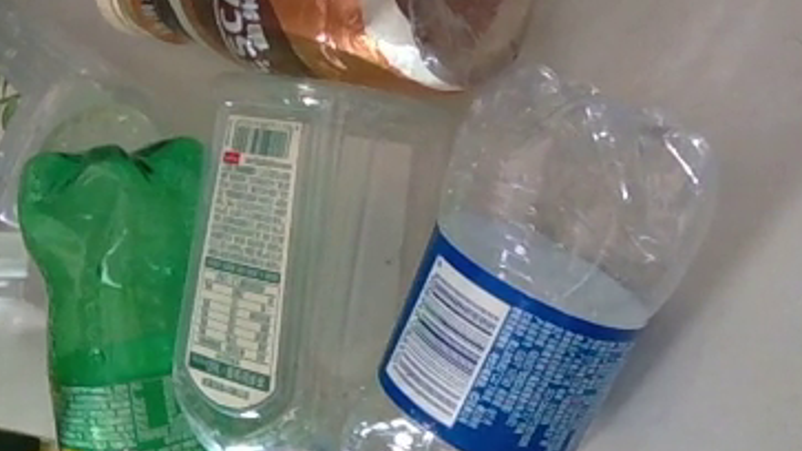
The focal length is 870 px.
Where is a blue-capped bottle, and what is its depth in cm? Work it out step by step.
Pixel: (577, 197)
Opposite edges: (395, 329), (597, 408)
Size in pixels = sqrt((597 - 395)^2 + (408 - 329)^2) = 217 px
Physical size ≈ 5.2 cm
Depth = focal length * physical size / size in pixels = 870 * 5.2 / 217 = 20.8 cm
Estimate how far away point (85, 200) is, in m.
0.259
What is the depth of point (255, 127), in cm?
23.1
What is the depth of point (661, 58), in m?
0.237
